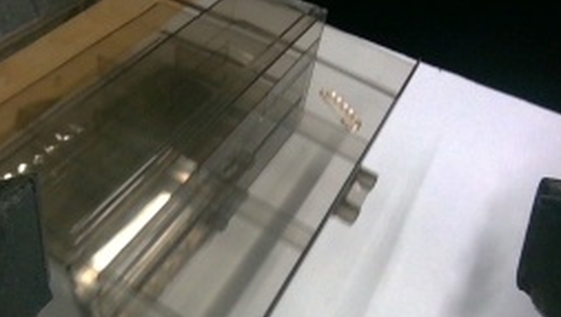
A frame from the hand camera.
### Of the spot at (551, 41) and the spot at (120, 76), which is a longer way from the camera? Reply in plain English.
Farther: the spot at (551, 41)

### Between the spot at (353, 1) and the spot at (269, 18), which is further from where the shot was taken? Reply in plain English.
The spot at (353, 1), it's more distant.

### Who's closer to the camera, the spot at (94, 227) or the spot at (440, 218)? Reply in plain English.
The spot at (94, 227) is closer to the camera.

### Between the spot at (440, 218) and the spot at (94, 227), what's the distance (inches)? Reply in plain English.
Around 9.8 inches.

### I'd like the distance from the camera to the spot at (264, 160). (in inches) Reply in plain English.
About 13.8 inches.

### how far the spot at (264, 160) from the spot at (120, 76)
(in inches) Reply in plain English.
Straight line: 4.6 inches.

